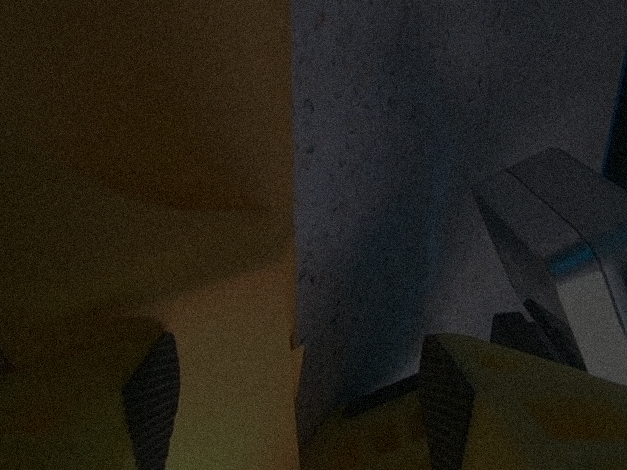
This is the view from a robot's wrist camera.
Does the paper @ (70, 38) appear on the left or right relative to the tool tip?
left
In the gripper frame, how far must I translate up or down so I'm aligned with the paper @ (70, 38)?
up by 5.5 cm
